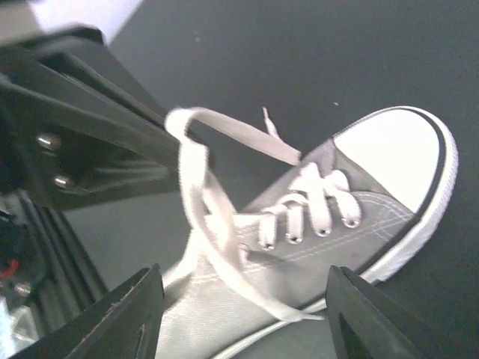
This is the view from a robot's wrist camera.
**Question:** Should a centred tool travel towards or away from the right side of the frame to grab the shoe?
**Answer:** Towards.

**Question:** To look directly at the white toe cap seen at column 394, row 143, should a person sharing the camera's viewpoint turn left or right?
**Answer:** Right.

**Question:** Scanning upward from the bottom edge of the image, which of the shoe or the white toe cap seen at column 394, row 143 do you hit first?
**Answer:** The shoe.

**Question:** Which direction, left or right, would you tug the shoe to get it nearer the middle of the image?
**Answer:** Left.

